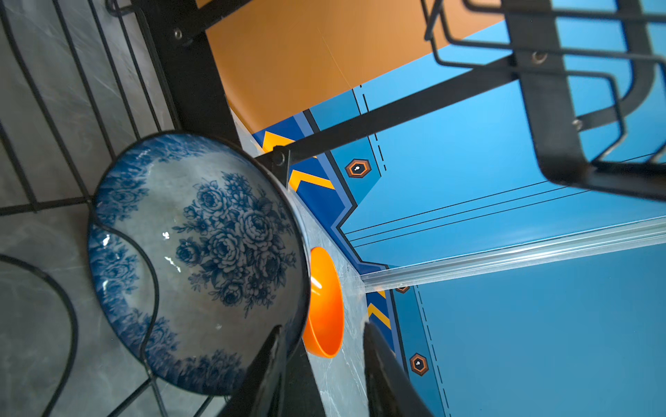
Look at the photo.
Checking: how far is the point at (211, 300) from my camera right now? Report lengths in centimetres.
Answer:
about 15 centimetres
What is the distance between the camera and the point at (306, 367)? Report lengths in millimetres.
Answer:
about 177 millimetres
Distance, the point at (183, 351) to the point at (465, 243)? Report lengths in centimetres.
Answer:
about 68 centimetres
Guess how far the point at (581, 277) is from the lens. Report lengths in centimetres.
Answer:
about 58 centimetres
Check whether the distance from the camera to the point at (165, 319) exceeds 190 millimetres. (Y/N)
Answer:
N
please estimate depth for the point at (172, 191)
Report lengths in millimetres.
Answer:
about 136 millimetres
